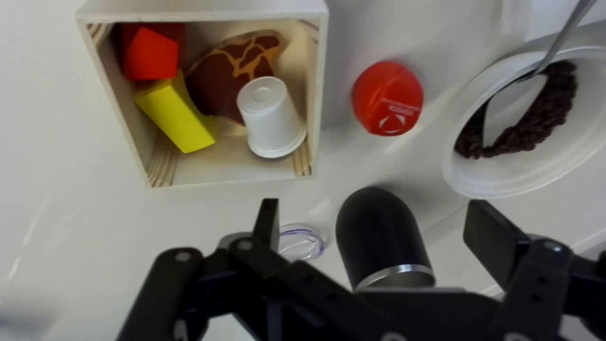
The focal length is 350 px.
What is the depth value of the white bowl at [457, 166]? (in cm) The white bowl at [457, 166] sits about 32.8 cm away.
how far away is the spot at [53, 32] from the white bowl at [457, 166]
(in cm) 33.8 cm or so.
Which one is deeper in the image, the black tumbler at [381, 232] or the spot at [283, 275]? That would be the black tumbler at [381, 232].
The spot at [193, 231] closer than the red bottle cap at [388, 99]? no
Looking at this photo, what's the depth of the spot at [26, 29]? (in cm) Maybe 22.9 cm.
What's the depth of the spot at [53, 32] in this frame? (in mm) 233 mm from the camera.
